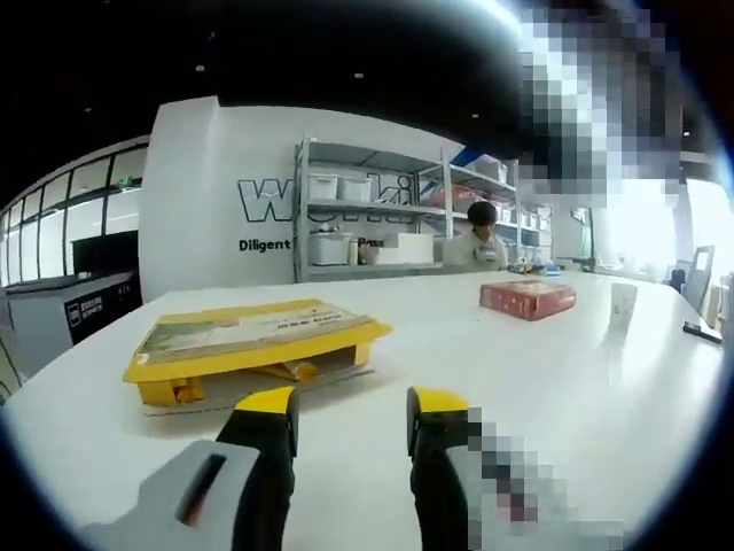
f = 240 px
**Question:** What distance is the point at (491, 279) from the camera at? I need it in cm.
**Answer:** 90.2cm

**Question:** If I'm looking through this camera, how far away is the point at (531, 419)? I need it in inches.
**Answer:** 5.5in

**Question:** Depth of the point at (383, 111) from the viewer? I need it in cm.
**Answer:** 267.7cm

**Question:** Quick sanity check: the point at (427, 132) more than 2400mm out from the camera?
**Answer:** Yep

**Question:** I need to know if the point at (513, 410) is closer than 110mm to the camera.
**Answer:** Nope

